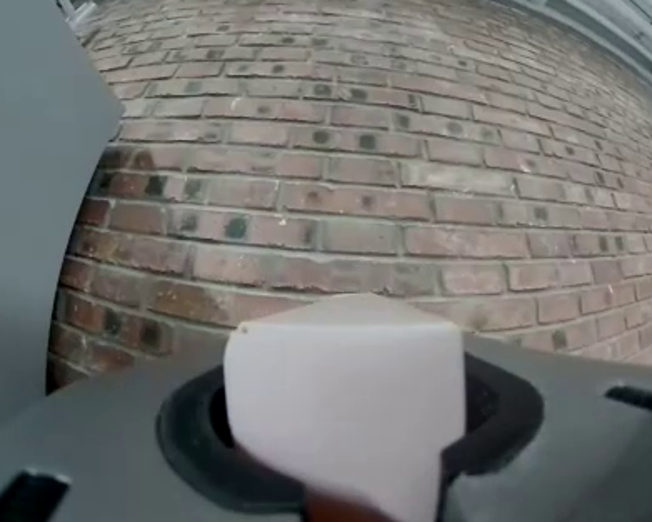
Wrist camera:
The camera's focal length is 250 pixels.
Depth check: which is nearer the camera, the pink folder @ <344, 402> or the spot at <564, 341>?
pink folder @ <344, 402>
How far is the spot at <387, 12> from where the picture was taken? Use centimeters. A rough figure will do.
49
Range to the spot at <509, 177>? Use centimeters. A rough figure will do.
40
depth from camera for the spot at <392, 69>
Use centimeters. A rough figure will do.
44
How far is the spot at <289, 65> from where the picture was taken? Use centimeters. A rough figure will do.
43
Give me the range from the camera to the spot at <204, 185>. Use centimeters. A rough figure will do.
37
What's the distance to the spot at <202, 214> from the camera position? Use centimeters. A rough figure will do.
37
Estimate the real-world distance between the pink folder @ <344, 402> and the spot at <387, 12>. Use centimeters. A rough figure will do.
87
